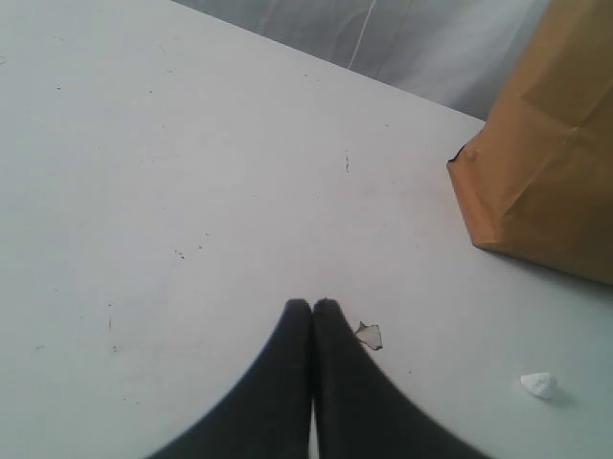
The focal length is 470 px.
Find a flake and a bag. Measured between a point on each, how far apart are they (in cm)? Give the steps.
Flake: at (370, 335), depth ≈ 32.1 cm
Bag: at (545, 143), depth ≈ 38.1 cm
Difference across the image ≈ 20.3 cm
Depth difference = 38.1 − 32.1 = 6.0 cm
Total distance = √(difference across the image² + depth difference²) = √(20.3² + 6.0²) = 21.2 cm
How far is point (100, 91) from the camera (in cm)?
42.7
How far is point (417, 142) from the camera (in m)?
0.571
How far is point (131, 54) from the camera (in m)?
0.495
